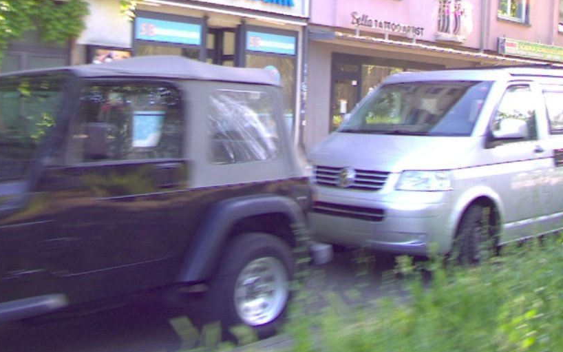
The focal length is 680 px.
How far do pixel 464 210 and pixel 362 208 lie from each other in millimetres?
889

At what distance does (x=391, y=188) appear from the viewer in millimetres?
6122

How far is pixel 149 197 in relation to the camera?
3937mm

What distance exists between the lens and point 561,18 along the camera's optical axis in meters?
25.9

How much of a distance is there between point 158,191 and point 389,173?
2.82 meters

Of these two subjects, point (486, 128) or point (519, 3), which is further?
point (519, 3)

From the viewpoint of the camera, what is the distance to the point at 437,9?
66.2ft

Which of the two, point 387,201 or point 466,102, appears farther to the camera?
point 466,102

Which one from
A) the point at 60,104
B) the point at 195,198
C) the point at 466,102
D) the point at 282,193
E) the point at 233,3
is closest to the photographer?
the point at 60,104

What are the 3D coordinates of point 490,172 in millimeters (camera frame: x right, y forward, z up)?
(1898, 6423, 41)

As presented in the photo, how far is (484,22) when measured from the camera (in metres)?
21.9

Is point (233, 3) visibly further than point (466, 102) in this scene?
Yes

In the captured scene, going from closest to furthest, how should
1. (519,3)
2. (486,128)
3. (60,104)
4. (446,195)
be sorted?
(60,104) → (446,195) → (486,128) → (519,3)

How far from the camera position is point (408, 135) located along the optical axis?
6515 mm

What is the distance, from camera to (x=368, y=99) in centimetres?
768

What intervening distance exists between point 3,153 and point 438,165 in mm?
3734

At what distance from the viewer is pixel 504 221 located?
6589mm

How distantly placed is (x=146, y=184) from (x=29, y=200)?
30.6 inches

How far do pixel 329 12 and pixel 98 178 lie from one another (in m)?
14.0

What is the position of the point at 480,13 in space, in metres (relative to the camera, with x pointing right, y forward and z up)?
(6.30, 21.90, 4.99)

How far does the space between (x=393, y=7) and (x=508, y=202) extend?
12778 mm

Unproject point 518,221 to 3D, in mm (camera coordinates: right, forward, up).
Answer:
(2271, 6827, -413)

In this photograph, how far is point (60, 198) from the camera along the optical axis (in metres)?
3.63
